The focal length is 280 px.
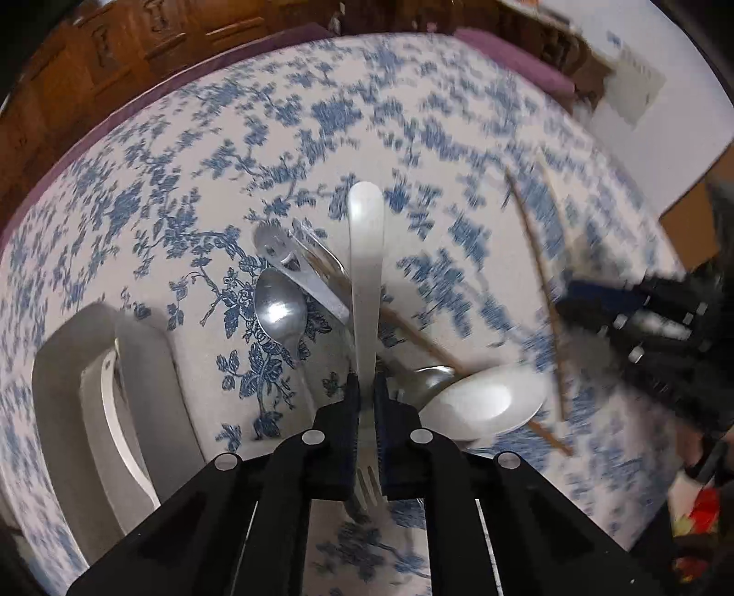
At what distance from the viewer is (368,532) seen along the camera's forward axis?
123mm

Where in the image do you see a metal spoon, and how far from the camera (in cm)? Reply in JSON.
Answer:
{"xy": [280, 312], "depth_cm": 14.7}

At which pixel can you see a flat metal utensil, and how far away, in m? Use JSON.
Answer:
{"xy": [298, 271], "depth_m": 0.137}

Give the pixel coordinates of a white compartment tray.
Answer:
(64,405)

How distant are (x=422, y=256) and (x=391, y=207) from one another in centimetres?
4.3

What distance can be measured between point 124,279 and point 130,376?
0.392 feet

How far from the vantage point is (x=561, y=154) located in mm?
231

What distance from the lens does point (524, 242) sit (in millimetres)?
184

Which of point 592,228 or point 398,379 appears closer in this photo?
point 398,379

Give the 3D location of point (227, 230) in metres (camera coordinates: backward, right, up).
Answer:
(-0.177, -0.099, 0.058)

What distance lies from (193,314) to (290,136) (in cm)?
17.3

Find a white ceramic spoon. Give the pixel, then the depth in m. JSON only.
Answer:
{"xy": [486, 404], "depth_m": 0.127}

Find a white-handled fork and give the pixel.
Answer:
[365, 256]

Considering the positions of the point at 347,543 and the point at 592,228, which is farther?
the point at 592,228

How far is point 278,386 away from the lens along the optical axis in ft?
0.483

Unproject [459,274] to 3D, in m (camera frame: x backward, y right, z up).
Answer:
(-0.173, 0.060, 0.024)

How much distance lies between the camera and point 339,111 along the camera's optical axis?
22.6cm

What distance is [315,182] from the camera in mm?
192

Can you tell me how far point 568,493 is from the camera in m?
0.127

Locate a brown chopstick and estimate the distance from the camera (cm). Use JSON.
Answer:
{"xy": [426, 344], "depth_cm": 15.8}

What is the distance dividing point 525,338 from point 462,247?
7.4cm

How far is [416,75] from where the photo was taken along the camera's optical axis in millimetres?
265

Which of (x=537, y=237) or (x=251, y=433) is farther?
(x=537, y=237)
